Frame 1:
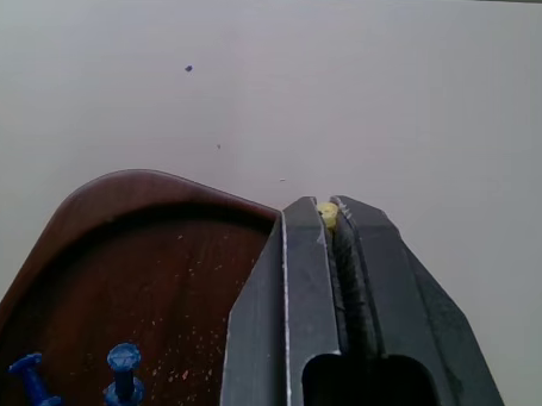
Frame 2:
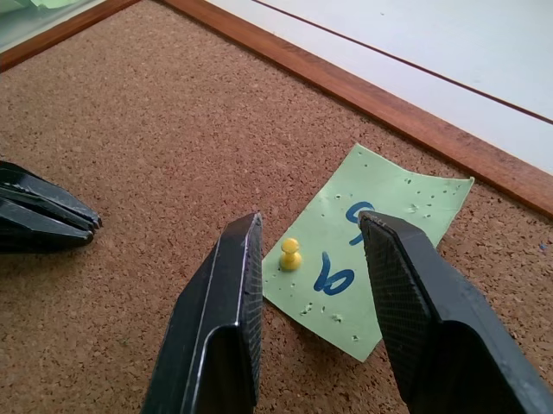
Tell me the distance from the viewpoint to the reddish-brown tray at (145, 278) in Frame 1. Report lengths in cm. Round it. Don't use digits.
Eleven centimetres
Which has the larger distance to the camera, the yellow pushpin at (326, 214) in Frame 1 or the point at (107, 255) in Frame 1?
The point at (107, 255) in Frame 1
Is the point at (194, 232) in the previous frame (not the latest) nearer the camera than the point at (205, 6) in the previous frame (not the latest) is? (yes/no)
Yes
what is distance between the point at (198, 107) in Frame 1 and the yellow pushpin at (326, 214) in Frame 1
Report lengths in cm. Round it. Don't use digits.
Seven centimetres
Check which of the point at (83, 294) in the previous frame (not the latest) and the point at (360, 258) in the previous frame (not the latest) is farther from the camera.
The point at (83, 294) in the previous frame (not the latest)
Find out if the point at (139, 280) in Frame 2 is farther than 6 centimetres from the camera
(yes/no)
Yes
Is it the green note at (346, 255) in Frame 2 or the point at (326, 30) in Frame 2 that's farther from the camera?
The point at (326, 30) in Frame 2
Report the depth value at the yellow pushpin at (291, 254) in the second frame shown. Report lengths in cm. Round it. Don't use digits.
Thirteen centimetres
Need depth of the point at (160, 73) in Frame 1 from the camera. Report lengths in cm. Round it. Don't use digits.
Fifteen centimetres
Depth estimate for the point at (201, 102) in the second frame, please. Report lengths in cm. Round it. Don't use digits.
Nineteen centimetres
